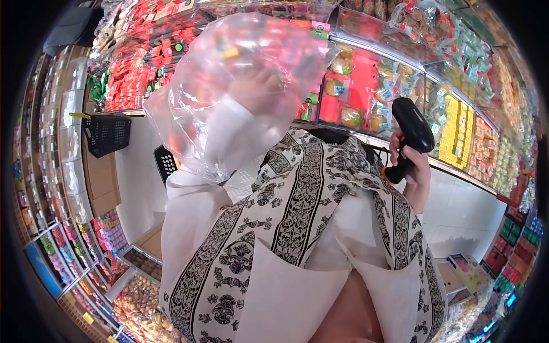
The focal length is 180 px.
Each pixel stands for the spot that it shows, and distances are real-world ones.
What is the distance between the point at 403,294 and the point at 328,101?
45.6 cm

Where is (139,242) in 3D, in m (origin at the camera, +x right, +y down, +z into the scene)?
(-1.200, 0.544, 1.073)

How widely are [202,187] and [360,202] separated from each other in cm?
26.3

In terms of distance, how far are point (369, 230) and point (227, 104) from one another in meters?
0.283

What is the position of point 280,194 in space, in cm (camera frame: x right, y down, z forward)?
(0.2, 1.8, 20.9)

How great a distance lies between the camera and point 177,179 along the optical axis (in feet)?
0.959

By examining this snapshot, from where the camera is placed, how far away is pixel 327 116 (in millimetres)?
445

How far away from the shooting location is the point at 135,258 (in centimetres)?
99.7

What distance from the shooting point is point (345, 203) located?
0.631ft

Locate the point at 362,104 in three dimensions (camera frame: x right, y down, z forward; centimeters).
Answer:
(23.0, -20.4, 41.6)

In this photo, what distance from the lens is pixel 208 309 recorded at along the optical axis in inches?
5.08

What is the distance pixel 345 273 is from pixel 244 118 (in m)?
0.266

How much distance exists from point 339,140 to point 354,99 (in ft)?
0.547

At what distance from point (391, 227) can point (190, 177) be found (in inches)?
13.07

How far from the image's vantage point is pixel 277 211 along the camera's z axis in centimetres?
19.7

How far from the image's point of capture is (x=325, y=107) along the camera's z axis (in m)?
0.439

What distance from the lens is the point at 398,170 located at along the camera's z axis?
0.275 metres

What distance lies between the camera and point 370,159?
0.349m
